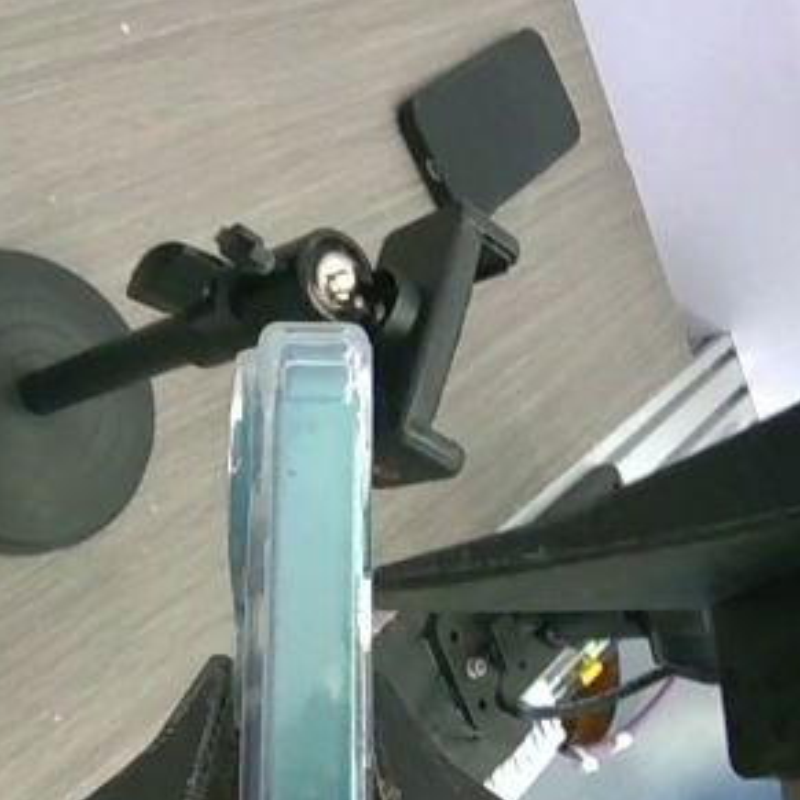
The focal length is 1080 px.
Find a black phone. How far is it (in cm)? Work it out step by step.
Location: (493, 119)
Edges: (458, 68), (526, 184)
Size in the image = √((526 - 458)² + (184 - 68)²) = 134 px
Physical size ≈ 7.5 cm
Depth = focal length · physical size / size in the image = 1080 · 7.5 / 134 = 60.4 cm
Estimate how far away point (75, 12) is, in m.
0.435
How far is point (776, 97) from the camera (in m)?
0.690
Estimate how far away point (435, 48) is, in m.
0.594
